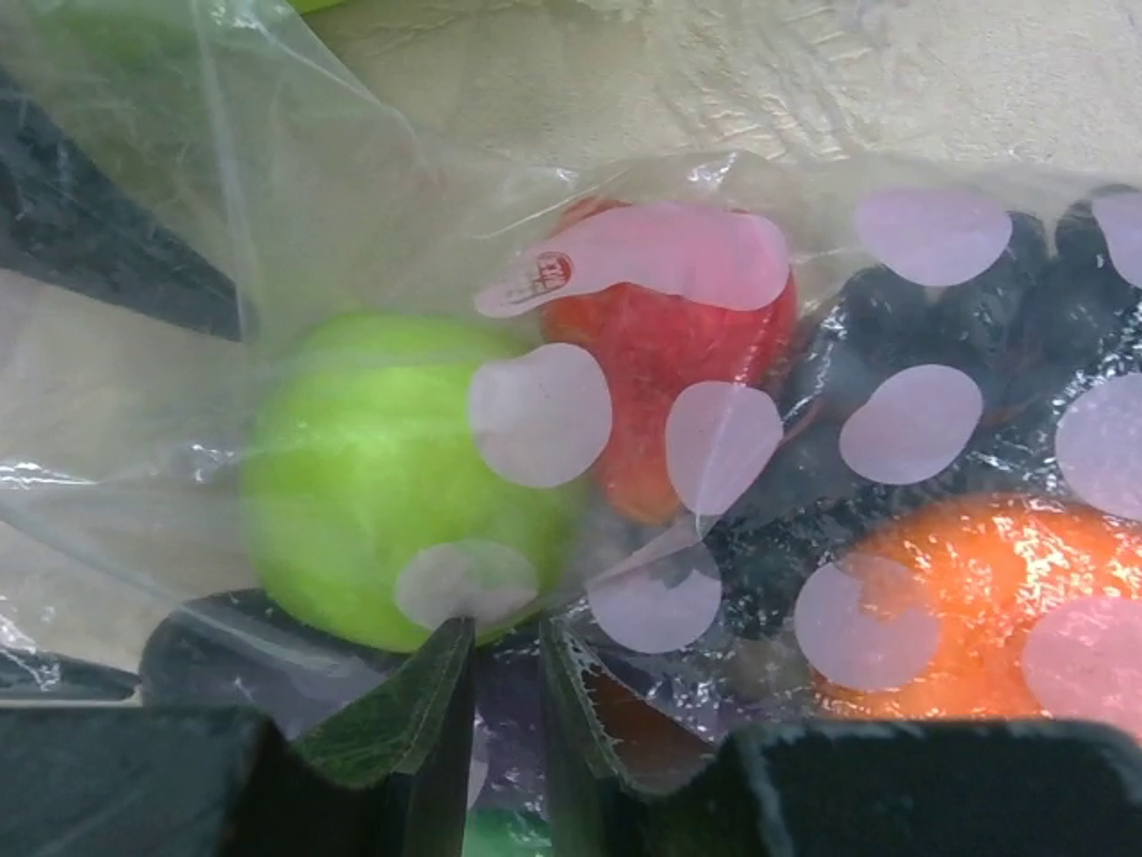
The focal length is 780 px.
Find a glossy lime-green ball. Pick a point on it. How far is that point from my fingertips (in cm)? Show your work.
Where the fingertips would meet: at (501, 629), depth ~ 14.6 cm
Glossy lime-green ball: at (397, 536), depth ~ 14.7 cm
Forward = object depth - fingertip depth = 14.7 - 14.6 = 0.1 cm
Right of the fingertips ~ -2.0 cm
Down from the fingertips ~ -1.7 cm
Distance = sqrt(forward**2 + right**2 + down**2) = sqrt(0.1**2 + (-2.0)**2 + (-1.7)**2) = 2.6 cm
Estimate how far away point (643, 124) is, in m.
0.204
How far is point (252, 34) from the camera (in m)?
0.212
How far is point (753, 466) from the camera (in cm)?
14.5
